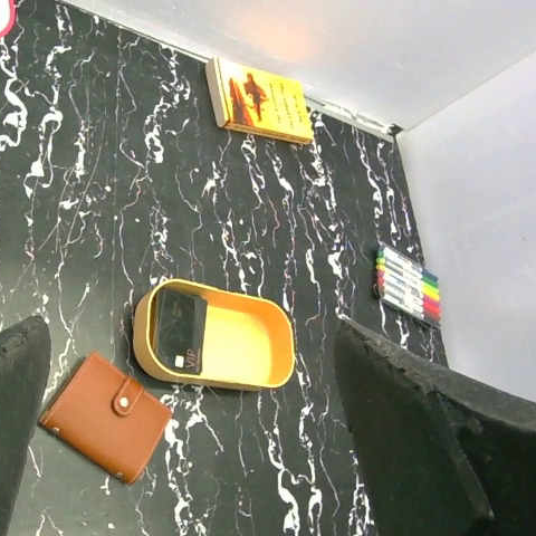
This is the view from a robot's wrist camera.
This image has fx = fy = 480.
- For my lab report, what is the width of the card holder at 106,415, in centimeters? Round it.
- It measures about 10 cm.
- Depth to the card holder at 106,415, please. I need it in centimeters. Round it.
- Maybe 45 cm.
